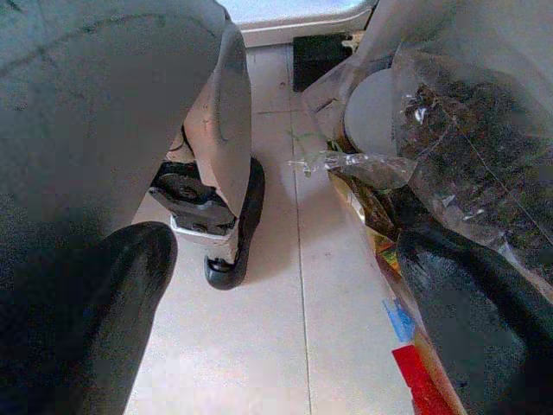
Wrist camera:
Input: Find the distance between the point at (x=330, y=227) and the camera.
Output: Close to 0.558m.
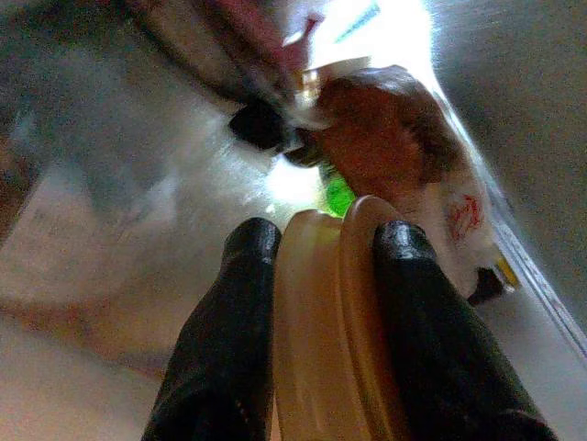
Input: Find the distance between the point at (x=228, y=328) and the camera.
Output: Close to 0.061m.
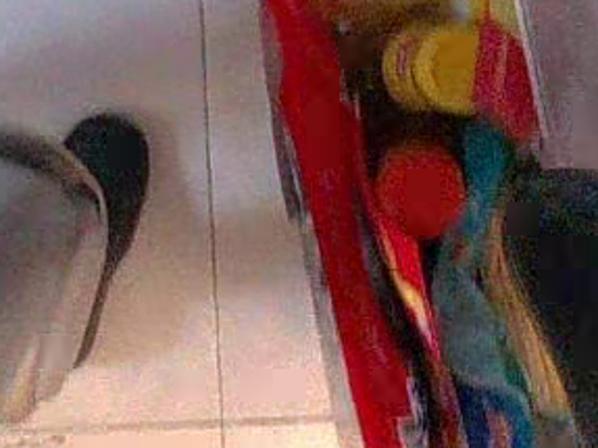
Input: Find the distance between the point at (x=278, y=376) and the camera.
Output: Close to 0.687m.
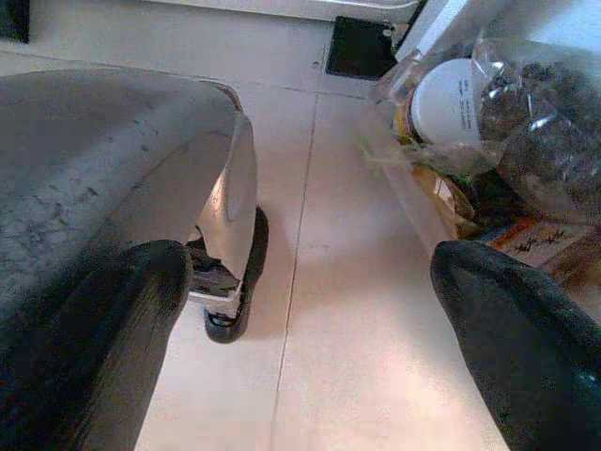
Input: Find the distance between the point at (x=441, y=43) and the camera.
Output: Close to 0.411m.
